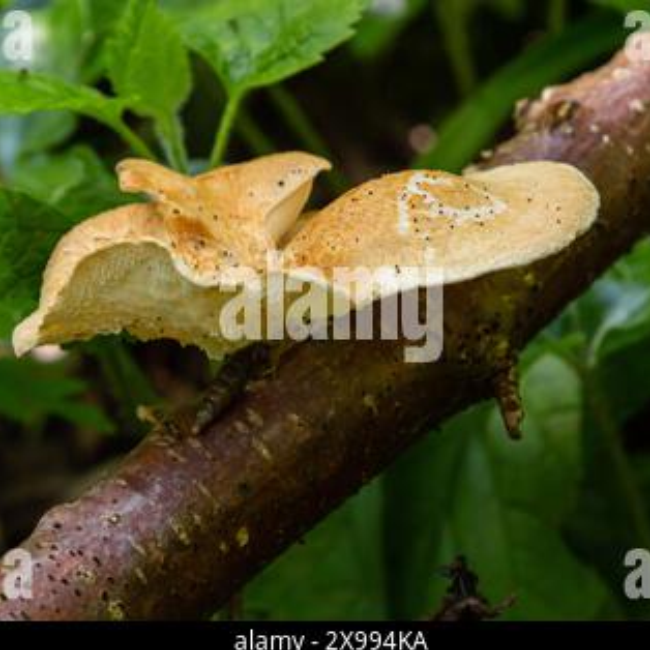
A ruler laid along the fan-shaped mushroom cap at [255, 220] would read about 8cm.
